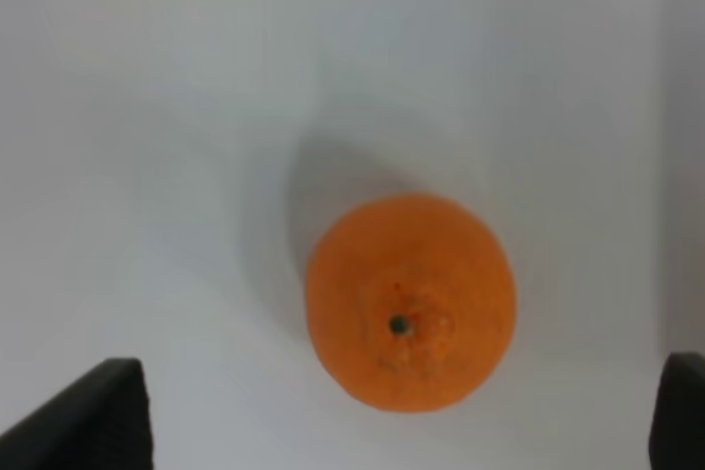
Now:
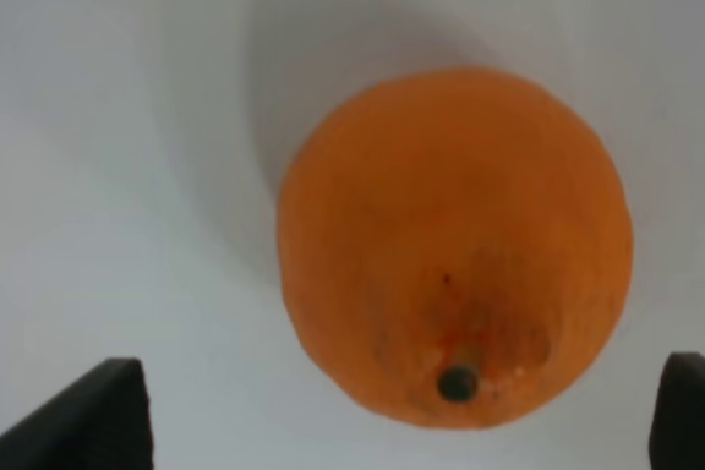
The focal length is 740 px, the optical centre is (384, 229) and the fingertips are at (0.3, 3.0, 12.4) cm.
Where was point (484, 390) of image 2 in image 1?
[420, 348]
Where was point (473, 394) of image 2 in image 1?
[408, 328]
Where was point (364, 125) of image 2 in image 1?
[355, 221]
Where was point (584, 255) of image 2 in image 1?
[475, 284]
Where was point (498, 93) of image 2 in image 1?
[429, 203]
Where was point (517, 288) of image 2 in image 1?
[435, 292]
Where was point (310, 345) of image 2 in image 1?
[323, 354]
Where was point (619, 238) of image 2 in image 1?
[500, 283]
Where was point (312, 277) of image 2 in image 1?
[326, 304]
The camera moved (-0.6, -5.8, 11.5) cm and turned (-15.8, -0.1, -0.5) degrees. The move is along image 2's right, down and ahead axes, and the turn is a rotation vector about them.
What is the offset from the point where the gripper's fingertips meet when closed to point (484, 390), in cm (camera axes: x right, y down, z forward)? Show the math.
In image 1: (420, 348)
Lens distortion: small
Corrected for the turn = (420, 348) rotated by (15.8, 0.1, 0.5) degrees = (421, 143)
Disparity in y = 143 - 390 = -247 px
Pixels from centre = 143 - 229 = -86 px
Depth = (focal length * move down - pixels from centre * move ahead) / disparity = (740 * (-5.8) - (-86) * 11.5) / (-247) = (-4292 - (-989)) / (-247) = -3303 / (-247) = 13.4 cm
Right of the camera = (x - centre x) * depth / focal length = (484 - 384) * 13.4 / 740 = 1.8 cm
Down from the camera = (y - centre y) * depth / focal length = (390 - 229) * 13.4 / 740 = 2.9 cm
From the fingertips = (right, down, depth) - fingertips = (1.8, 2.9, 13.4) - (0.3, 3.0, 12.4) = (1.5, -0.1, 1.0) cm
Between the fingers? maybe
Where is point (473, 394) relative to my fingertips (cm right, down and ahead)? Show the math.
In image 1: (408, 328)
Lens distortion: small
Corrected for the turn = (408, 328) rotated by (15.8, 0.1, 0.5) degrees = (409, 123)
Disparity in y = 123 - 394 = -271 px
Pixels from centre = 123 - 229 = -106 px
Depth = (focal length * move down - pixels from centre * move ahead) / disparity = (740 * (-5.8) - (-106) * 11.5) / (-271) = (-4292 - (-1219)) / (-271) = -3073 / (-271) = 11.3 cm
Right of the camera = (x - centre x) * depth / focal length = (473 - 384) * 11.3 / 740 = 1.4 cm
Down from the camera = (y - centre y) * depth / focal length = (394 - 229) * 11.3 / 740 = 2.5 cm
From the fingertips = (right, down, depth) - fingertips = (1.4, 2.5, 11.3) - (0.3, 3.0, 12.4) = (1.1, -0.5, -1.1) cm
Between the fingers? yes
